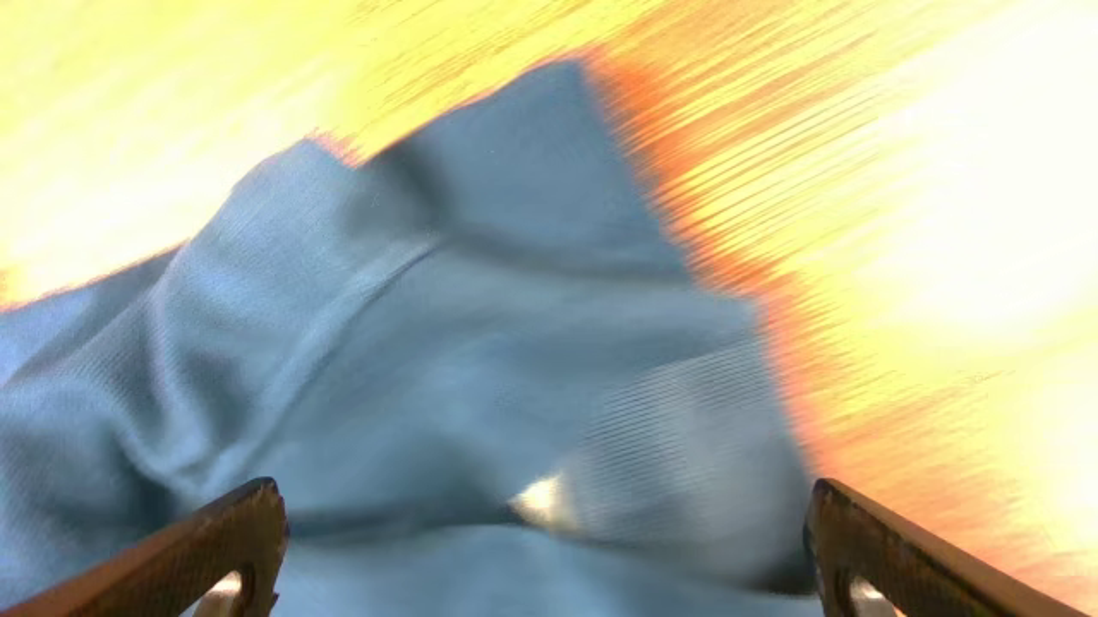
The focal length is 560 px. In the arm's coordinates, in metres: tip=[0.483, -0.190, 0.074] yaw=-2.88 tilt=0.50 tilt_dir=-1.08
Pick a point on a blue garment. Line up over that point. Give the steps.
Blue garment: pixel (429, 333)
Where the gripper would land: (578, 423)
Offset right in the picture ≈ -0.050 m
Offset up in the picture ≈ 0.028 m
Picture right, in the arm's axes = (cos(yaw), sin(yaw)) = (cos(-2.88), sin(-2.88)) = (-0.966, -0.259)
Picture up, in the arm's axes = (-sin(yaw), cos(yaw)) = (0.259, -0.966)
Move = offset right × picture right + offset up × picture up = -0.050 × (-0.966, -0.259) + 0.028 × (0.259, -0.966) = (0.056, -0.014) m
New position = tip + move = (0.483, -0.190) + (0.056, -0.014) = (0.539, -0.204) m
Distance to move = √(0.056² + (-0.014)²) = 0.058 m
Already lined up (within 0.02 m)? 0.058 ≥ 0.02, so no
